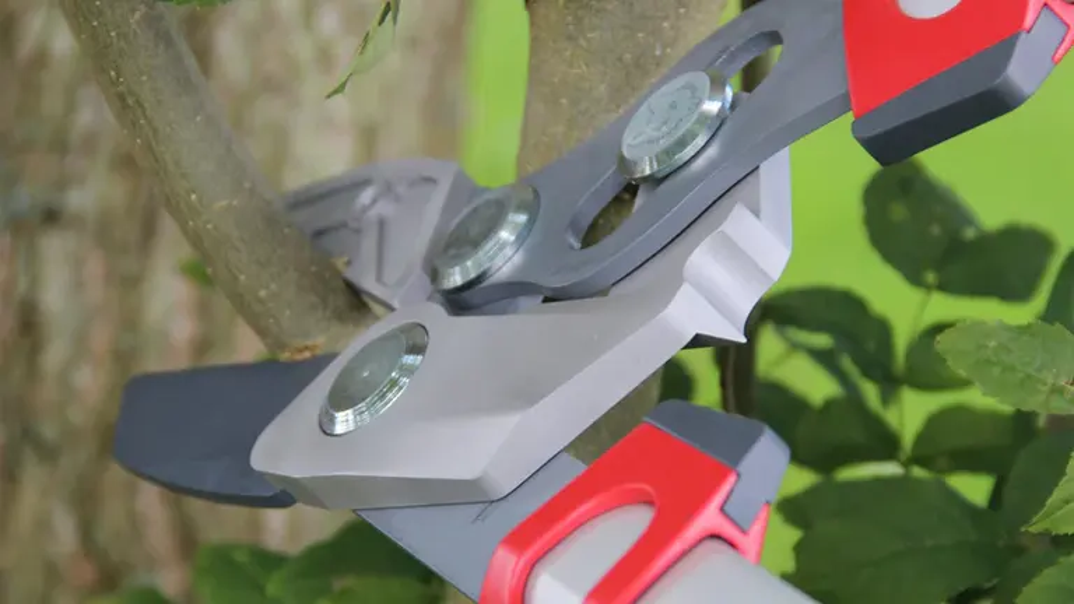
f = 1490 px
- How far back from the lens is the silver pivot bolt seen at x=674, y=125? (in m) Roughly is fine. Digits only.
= 0.30
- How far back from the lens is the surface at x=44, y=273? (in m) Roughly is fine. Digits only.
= 0.48
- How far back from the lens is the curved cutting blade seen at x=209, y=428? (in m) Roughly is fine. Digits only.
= 0.34
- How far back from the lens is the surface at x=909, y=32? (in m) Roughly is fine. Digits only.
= 0.27
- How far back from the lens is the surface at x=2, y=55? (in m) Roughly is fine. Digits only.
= 0.47
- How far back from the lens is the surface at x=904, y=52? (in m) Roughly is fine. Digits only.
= 0.27
